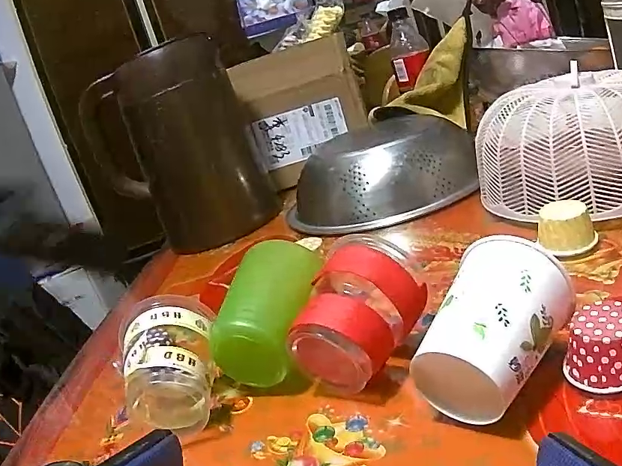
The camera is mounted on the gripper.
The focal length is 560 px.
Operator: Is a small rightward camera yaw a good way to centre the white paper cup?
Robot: yes
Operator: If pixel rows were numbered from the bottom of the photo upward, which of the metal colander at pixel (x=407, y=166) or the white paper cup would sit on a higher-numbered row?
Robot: the metal colander
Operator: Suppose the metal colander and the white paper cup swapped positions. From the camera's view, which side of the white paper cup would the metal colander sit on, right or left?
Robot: right
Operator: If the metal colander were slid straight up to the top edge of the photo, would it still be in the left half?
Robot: no
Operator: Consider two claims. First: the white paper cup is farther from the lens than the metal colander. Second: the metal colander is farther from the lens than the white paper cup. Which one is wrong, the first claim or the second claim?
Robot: the first claim
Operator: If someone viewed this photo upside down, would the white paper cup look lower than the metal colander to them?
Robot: no
